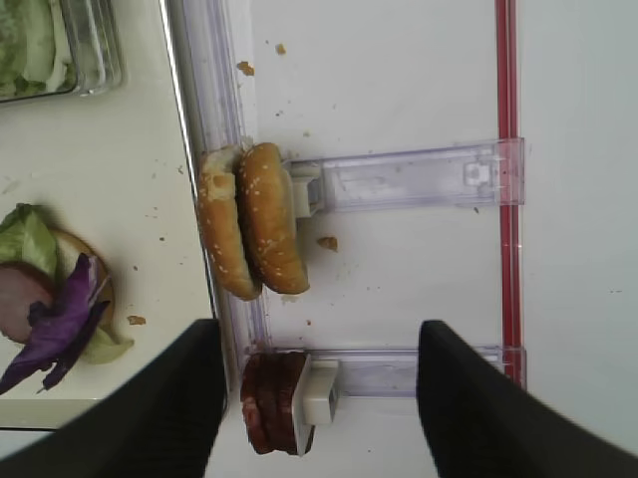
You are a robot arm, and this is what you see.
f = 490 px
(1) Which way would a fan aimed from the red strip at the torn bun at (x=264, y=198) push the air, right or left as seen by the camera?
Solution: Left
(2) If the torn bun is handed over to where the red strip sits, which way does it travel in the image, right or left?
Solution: Right
